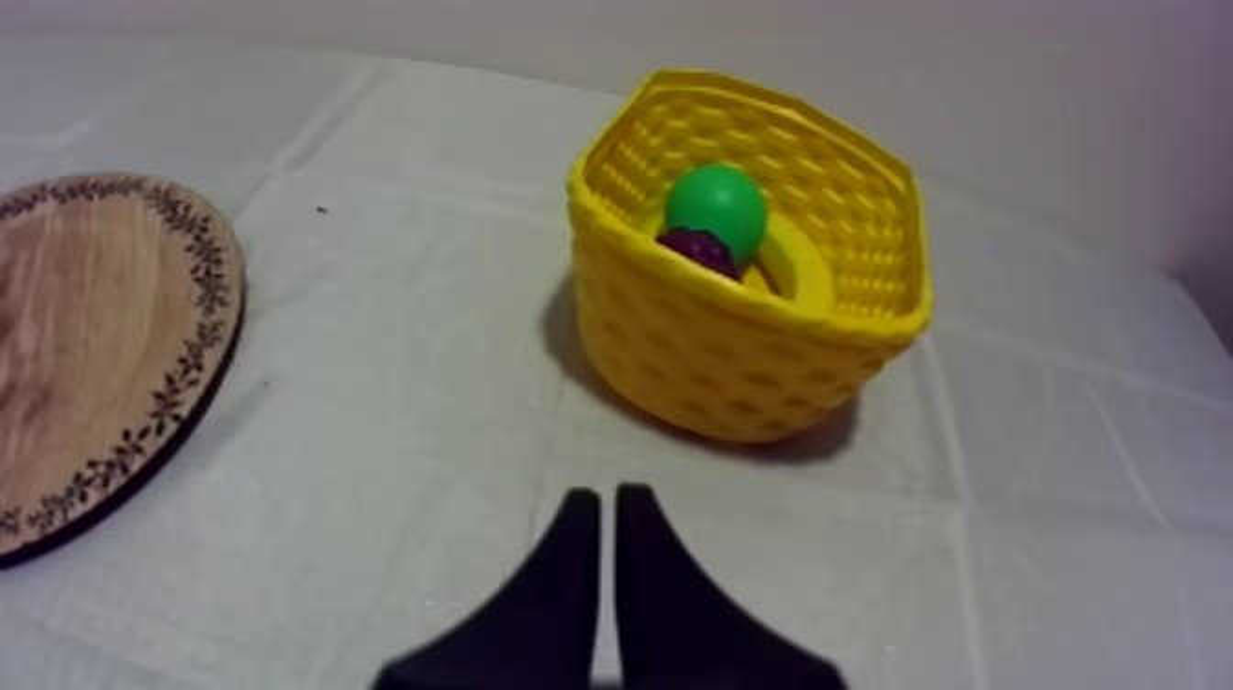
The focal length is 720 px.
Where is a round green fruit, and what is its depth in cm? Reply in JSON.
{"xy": [712, 208], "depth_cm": 40.6}
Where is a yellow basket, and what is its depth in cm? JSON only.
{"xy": [744, 340], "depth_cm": 29.2}
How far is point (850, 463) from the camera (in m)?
0.37
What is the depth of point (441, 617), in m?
0.26
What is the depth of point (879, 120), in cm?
62.3
